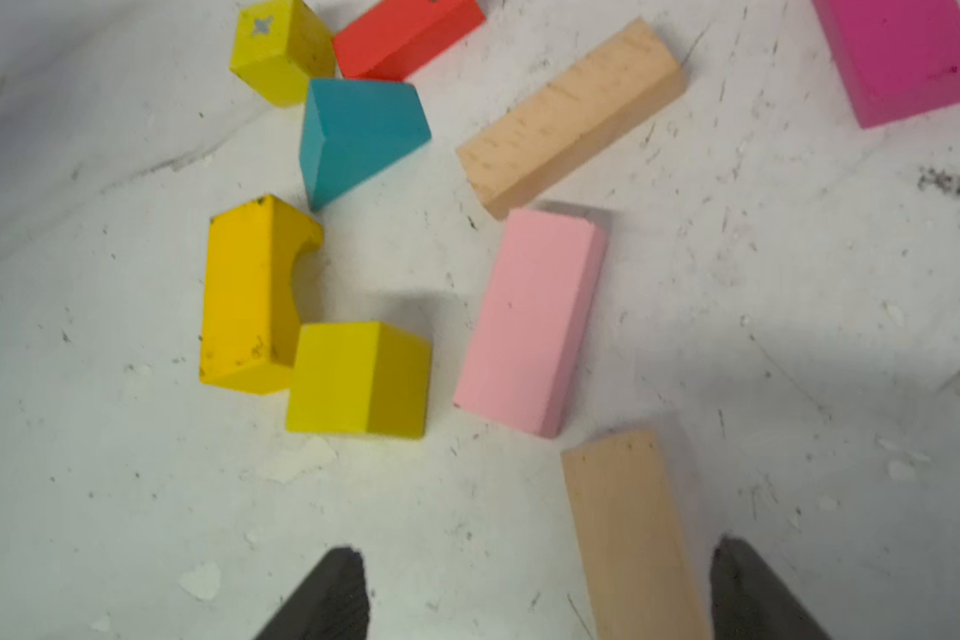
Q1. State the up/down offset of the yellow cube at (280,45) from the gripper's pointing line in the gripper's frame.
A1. The yellow cube at (280,45) is 0.049 m up.

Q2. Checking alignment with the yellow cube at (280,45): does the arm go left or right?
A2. Easy: left.

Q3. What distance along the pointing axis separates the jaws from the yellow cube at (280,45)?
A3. That'd be 0.177 m.

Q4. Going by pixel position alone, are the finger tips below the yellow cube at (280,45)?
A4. Yes.

